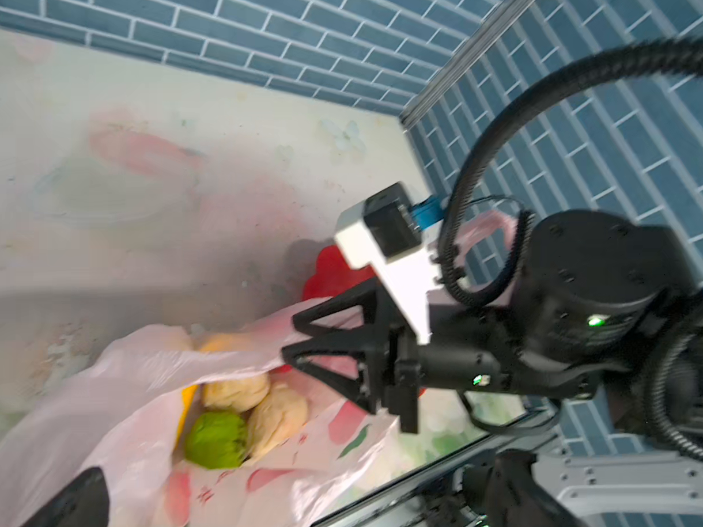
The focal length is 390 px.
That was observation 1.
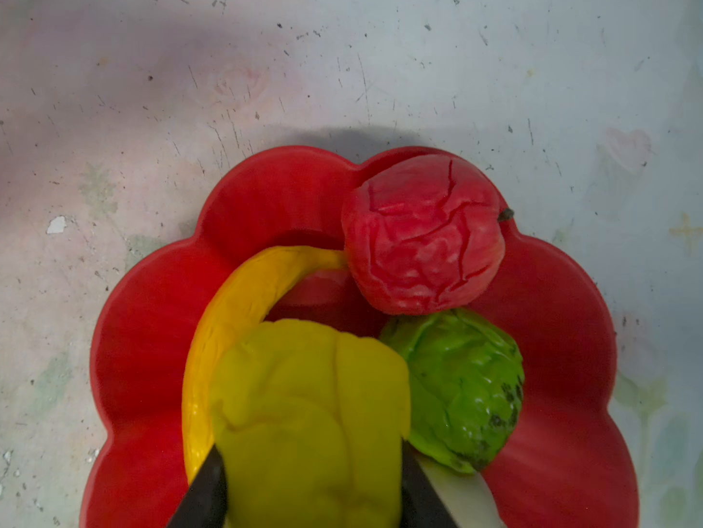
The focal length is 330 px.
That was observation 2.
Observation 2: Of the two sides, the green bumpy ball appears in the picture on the right.
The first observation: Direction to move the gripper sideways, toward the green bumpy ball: left.
